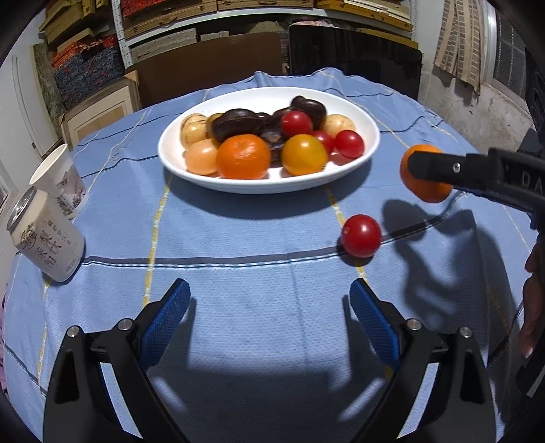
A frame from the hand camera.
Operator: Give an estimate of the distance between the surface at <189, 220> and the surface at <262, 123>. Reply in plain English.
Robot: Estimated: 10.5 cm.
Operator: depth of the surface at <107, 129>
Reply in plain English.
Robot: It's about 38.5 cm away.
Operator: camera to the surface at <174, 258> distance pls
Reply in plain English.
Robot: I'd estimate 14.9 cm.
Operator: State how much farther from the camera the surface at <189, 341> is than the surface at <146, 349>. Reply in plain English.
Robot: About 5.1 cm further away.
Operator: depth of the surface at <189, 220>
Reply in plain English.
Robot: The depth is 17.0 cm.
